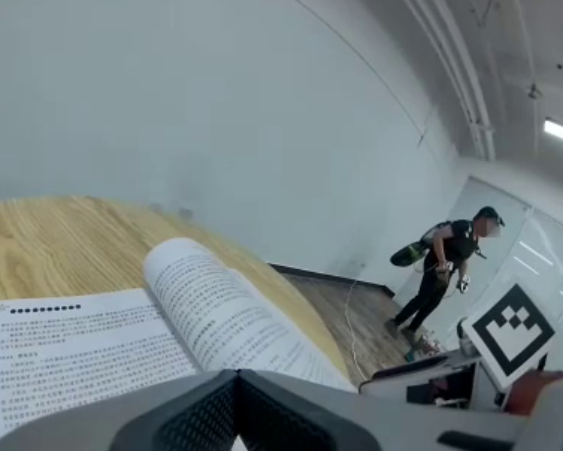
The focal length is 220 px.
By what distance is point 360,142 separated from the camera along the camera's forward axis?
2.183 meters

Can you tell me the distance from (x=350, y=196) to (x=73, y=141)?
7.850ft

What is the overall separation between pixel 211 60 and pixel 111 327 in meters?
1.616

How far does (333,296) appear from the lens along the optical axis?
8.025 feet

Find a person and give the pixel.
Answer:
(445, 260)

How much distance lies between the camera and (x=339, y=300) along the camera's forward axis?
95.36 inches

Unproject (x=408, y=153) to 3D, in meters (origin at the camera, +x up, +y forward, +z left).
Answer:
(0.893, 2.651, -1.534)

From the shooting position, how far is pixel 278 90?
1.570 meters

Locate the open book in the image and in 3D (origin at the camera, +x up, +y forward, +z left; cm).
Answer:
(85, 344), at (-8.7, 11.5, 14.6)

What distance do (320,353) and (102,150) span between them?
60.98 inches

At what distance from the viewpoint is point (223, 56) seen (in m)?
1.282

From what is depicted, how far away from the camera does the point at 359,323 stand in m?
2.141

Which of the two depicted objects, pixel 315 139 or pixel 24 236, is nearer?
pixel 24 236

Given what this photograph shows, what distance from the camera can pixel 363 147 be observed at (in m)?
2.221

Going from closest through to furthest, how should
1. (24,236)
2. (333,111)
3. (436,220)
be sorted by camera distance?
1. (24,236)
2. (333,111)
3. (436,220)

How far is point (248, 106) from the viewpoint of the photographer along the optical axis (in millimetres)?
1510

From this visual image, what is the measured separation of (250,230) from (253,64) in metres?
1.261

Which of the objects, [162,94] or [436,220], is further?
[436,220]

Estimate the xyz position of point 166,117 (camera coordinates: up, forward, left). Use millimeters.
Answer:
(704, 1256, 682)
